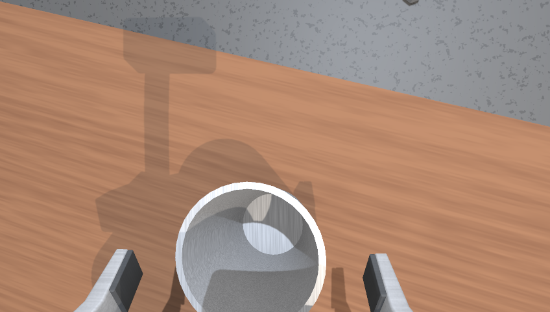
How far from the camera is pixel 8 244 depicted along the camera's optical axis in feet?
0.761

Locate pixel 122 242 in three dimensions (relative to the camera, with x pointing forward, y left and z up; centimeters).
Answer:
(21.9, 10.9, -6.2)

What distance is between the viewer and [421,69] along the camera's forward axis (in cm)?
19.4

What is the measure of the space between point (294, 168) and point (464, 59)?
12.6 centimetres

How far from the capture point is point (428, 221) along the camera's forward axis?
192 mm

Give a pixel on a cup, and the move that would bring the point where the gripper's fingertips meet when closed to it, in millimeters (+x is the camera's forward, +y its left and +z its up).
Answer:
(250,251), offset (69, 6, -17)

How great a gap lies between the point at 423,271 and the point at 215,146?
156mm

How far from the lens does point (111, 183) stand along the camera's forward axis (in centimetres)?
22.1

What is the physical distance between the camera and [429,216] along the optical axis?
192mm

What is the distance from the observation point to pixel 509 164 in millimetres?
186

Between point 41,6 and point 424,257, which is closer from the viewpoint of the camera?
point 424,257

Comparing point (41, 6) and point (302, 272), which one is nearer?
point (302, 272)

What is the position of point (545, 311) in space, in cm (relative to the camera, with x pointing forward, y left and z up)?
(18.2, -16.1, -9.2)

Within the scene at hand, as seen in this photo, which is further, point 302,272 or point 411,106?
point 411,106

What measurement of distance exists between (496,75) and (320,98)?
10.8 centimetres

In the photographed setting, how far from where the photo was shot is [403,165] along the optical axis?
194mm

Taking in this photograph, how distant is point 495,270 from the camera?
186 millimetres

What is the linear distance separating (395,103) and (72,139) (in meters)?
0.229
